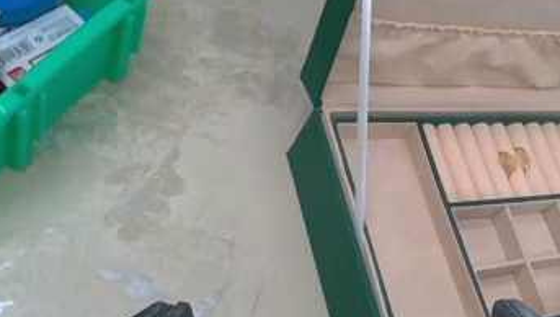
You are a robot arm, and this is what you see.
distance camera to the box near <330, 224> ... 44 cm.
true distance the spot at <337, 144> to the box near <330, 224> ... 5 cm.
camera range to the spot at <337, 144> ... 44 cm.
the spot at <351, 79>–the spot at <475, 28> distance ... 9 cm.
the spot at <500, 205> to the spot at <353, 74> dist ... 13 cm.
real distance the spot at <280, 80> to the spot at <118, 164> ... 14 cm.
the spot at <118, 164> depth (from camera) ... 46 cm.
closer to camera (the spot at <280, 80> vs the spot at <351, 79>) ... The spot at <351, 79>.
